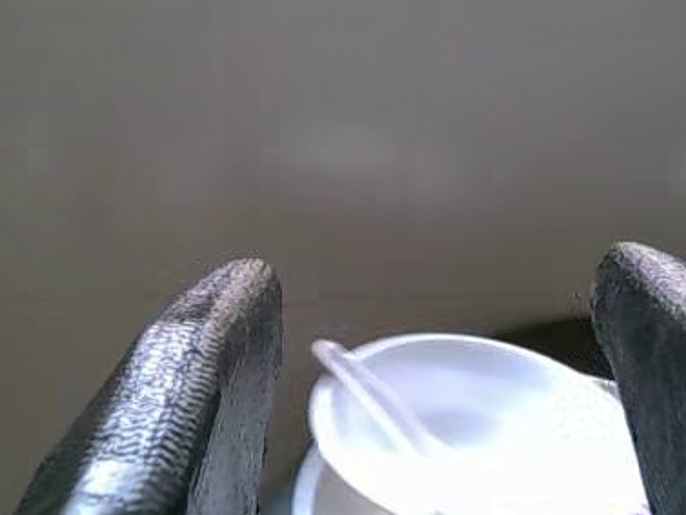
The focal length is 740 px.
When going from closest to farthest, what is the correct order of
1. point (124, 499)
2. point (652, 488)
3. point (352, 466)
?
point (124, 499) → point (652, 488) → point (352, 466)

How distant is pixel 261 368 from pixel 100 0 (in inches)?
15.06

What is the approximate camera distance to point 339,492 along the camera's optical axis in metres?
0.302

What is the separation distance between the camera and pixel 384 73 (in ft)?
1.499

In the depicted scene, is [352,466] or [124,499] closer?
[124,499]

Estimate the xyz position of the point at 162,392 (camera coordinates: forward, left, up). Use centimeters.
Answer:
(6.8, 1.6, -1.2)

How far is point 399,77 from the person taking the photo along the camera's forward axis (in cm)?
46.0

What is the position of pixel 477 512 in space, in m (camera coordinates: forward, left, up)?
(0.316, -0.058, -0.108)

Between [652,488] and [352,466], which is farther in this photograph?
[352,466]

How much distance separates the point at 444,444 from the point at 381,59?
236mm

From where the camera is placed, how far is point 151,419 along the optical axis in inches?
2.55

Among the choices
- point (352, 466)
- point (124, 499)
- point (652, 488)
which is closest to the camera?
point (124, 499)

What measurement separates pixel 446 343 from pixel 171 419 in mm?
318

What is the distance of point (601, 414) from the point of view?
335mm

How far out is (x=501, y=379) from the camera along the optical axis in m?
0.367

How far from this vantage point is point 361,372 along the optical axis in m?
0.344

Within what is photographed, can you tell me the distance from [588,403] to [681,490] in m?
0.284

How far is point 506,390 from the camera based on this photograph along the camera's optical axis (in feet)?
1.197

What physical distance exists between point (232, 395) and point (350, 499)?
239mm

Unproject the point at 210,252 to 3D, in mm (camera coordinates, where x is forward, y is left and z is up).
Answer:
(489, 87, 4)

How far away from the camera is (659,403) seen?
0.081 meters

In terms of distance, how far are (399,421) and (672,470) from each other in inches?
10.90
